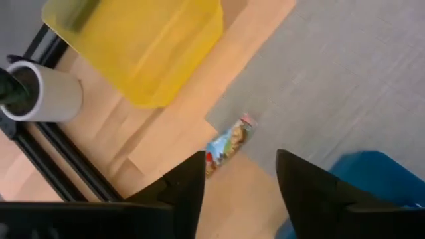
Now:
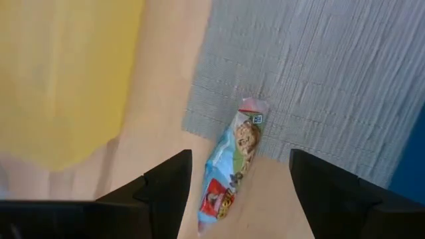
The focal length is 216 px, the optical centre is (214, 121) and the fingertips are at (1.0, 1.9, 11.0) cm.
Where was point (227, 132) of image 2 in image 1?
[229, 130]
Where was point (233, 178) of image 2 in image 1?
[221, 156]
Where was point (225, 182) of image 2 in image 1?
[215, 156]
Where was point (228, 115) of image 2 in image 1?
[233, 120]
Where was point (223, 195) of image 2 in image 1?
[211, 163]
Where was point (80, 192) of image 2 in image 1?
[124, 129]
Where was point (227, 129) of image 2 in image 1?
[229, 128]
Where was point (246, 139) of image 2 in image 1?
[237, 135]
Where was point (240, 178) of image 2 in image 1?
[225, 157]
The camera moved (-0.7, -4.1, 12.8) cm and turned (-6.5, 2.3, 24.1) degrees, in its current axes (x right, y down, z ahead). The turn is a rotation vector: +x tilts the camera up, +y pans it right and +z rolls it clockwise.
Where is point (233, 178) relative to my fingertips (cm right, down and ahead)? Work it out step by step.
Same point in image 1: (221, 156)
Lens distortion: small
Without the rotation = (221, 156) rotated by (6.5, -2.3, -24.1) degrees = (221, 128)
Parallax in y = 128 - 178 = -50 px
Pixels from centre = 128 - 121 = 7 px
Depth = (focal length * move down - pixels from centre * move ahead) / parallax = (216 * (-4.1) - 7 * 12.8) / (-50) = (-885.6 - 89.6) / (-50) = -975.2 / (-50) = 19.5 cm
Right of the camera = (x - centre x) * depth / focal length = (233 - 214) * 19.5 / 216 = 1.7 cm
Down from the camera = (y - centre y) * depth / focal length = (178 - 121) * 19.5 / 216 = 5.1 cm
Offset = (right, down, depth) - fingertips = (1.7, 5.1, 19.5) - (1.0, 1.9, 11.0) = (0.7, 3.2, 8.5) cm
Is that point where the fingertips would close? no
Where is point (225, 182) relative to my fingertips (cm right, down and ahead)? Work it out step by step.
Same point in image 1: (215, 156)
Lens distortion: small
Without the rotation = (215, 156) rotated by (6.5, -2.3, -24.1) degrees = (216, 130)
Parallax in y = 130 - 182 = -52 px
Pixels from centre = 130 - 121 = 9 px
Depth = (focal length * move down - pixels from centre * move ahead) / parallax = (216 * (-4.1) - 9 * 12.8) / (-52) = (-885.6 - 115.2) / (-52) = -1000.8 / (-52) = 19.2 cm
Right of the camera = (x - centre x) * depth / focal length = (225 - 214) * 19.2 / 216 = 1.0 cm
Down from the camera = (y - centre y) * depth / focal length = (182 - 121) * 19.2 / 216 = 5.4 cm
Offset = (right, down, depth) - fingertips = (1.0, 5.4, 19.2) - (1.0, 1.9, 11.0) = (0.0, 3.5, 8.2) cm
Is that point where the fingertips would close? no
